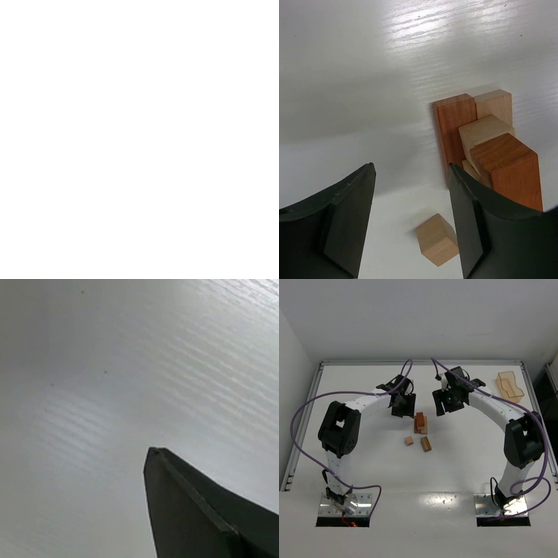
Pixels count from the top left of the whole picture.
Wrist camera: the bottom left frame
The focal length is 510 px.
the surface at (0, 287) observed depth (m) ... 0.234
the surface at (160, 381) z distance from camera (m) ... 0.254
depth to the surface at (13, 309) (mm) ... 239
